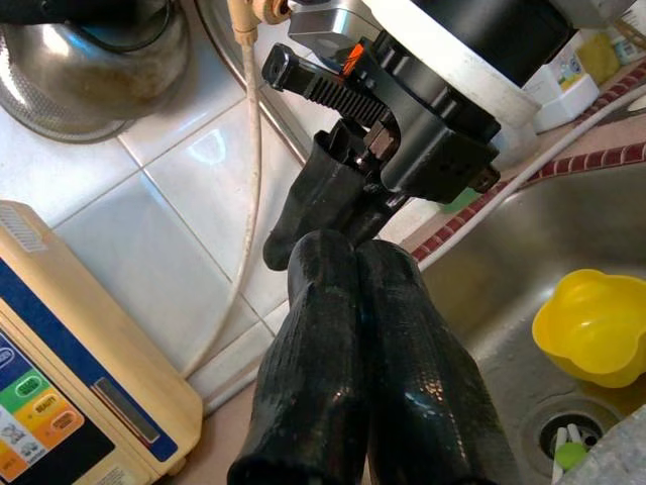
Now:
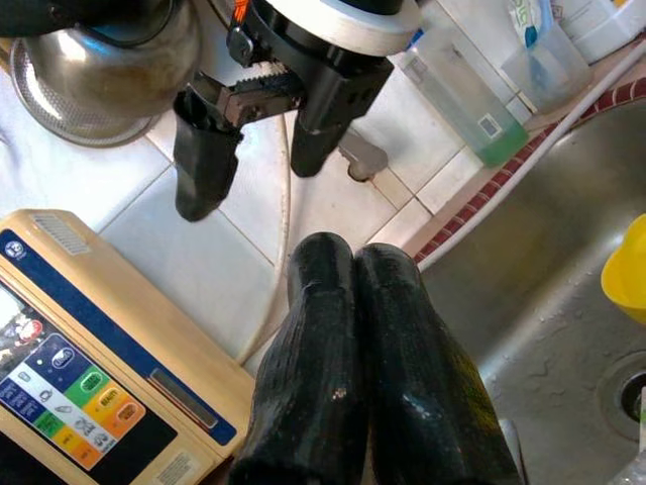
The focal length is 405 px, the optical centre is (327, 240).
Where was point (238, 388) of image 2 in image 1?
[182, 402]
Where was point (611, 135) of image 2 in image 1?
[550, 200]
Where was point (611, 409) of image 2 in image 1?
[531, 446]
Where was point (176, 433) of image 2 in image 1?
[113, 447]
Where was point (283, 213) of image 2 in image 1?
[247, 232]
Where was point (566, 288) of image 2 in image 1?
[502, 332]
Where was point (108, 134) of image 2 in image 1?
[77, 131]
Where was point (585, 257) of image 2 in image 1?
[521, 305]
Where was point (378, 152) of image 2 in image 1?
hidden
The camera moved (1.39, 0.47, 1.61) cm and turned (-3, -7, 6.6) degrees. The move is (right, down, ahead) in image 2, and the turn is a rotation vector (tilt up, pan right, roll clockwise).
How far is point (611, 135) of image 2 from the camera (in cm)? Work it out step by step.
Match in image 1: (550, 200)
Lens distortion: small
Without the rotation = (550, 200) rotated by (3, 7, -6.6) degrees = (614, 144)
Parallax in y = 144 - 135 = 9 px, too small to triangulate
Depth by eye ≈ 40.9 cm
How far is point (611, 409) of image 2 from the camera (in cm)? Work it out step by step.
Match in image 1: (531, 446)
Lens distortion: small
Without the rotation = (531, 446) rotated by (3, 7, -6.6) degrees = (614, 406)
Parallax in x = 614 - 611 = 3 px, too small to triangulate
Depth by eye ≈ 33.2 cm
